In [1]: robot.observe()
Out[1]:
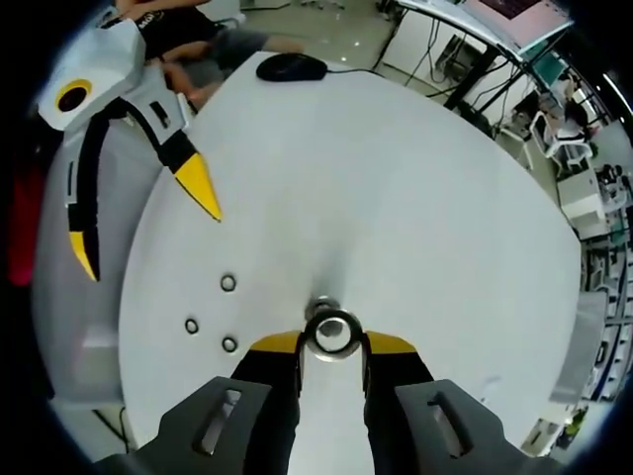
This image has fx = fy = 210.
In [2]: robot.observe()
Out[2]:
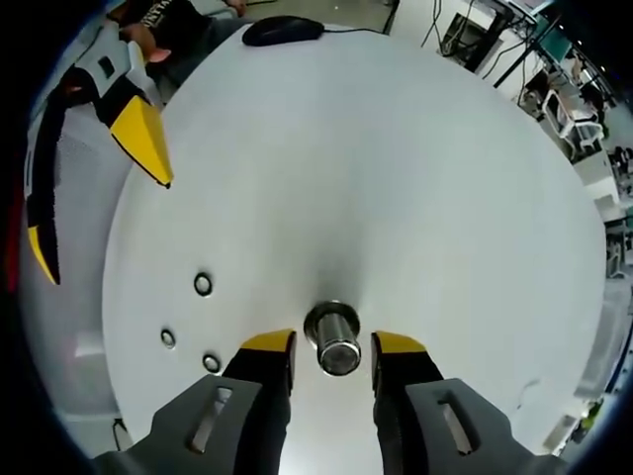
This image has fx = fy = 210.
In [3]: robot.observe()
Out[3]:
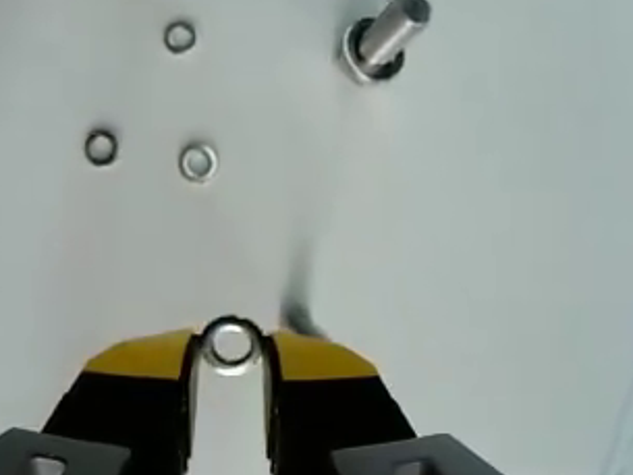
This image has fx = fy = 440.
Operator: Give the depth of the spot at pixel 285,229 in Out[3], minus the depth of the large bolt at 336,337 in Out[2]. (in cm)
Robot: 14.0 cm.
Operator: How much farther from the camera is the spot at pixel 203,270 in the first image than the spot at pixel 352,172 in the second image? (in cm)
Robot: 4.5 cm.
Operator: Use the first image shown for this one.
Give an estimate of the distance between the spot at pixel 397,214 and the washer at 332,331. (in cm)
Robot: 15.3 cm.
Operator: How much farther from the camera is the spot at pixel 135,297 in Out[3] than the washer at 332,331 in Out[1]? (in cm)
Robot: 6.5 cm.
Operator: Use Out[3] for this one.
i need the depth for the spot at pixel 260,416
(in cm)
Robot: 22.5 cm.
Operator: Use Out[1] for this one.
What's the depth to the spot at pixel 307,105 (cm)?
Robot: 24.7 cm.
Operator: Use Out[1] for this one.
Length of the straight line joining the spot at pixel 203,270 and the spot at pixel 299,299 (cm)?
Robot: 10.9 cm.
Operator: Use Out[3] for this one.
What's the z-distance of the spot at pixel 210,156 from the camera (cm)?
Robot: 21.3 cm.
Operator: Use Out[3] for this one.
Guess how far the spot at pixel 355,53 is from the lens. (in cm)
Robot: 21.5 cm.
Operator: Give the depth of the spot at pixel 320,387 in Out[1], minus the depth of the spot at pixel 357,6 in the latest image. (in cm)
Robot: -4.2 cm.
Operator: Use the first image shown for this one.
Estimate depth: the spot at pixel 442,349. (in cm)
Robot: 21.0 cm.
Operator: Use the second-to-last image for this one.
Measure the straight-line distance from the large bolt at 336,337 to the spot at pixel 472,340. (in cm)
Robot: 14.8 cm.
